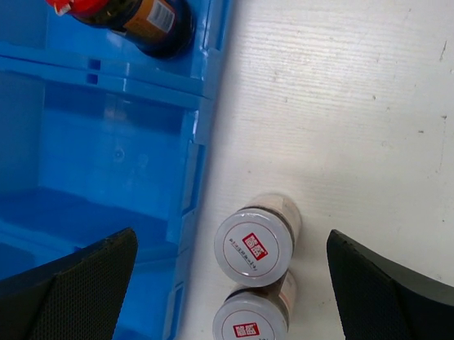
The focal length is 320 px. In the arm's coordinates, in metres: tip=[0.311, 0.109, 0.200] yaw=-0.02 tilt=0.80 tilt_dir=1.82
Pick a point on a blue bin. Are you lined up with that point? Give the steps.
Blue bin: pixel (21, 28)
Where the gripper would land, going straight down: (282, 197)
Offset right in the picture ≈ -0.280 m
Offset up in the picture ≈ 0.173 m
Picture right, in the arm's axes = (cos(yaw), sin(yaw)) = (cos(-0.02), sin(-0.02)) = (1.000, -0.020)
Picture up, in the arm's axes = (-sin(yaw), cos(yaw)) = (0.020, 1.000)
Move = offset right · picture right + offset up · picture up = -0.280 · (1.000, -0.020) + 0.173 · (0.020, 1.000) = (-0.277, 0.179) m
New position = tip + move = (0.311, 0.109) + (-0.277, 0.179) = (0.034, 0.288) m
Length of the move = √((-0.277)² + 0.179²) = 0.330 m
Lined up (within 0.02 m)? 0.330 ≥ 0.02, so no
